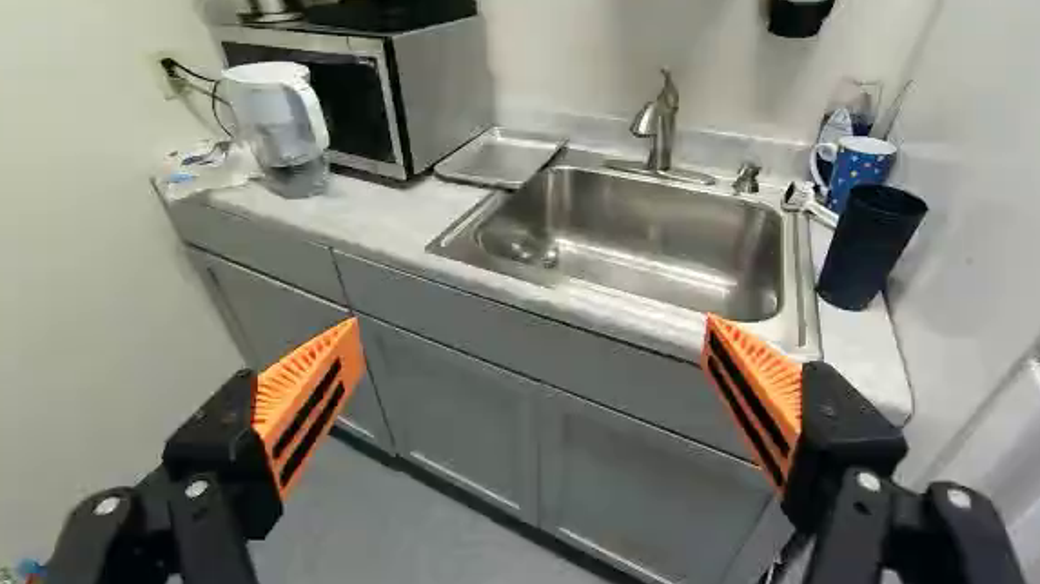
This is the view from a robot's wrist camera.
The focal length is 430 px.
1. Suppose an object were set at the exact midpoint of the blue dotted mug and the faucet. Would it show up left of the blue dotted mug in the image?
Yes
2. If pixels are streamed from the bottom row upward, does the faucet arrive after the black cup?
Yes
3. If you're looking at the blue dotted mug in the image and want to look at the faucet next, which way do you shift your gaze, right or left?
Left
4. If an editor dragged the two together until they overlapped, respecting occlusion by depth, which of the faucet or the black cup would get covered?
The faucet
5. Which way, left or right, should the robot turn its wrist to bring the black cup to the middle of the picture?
Right
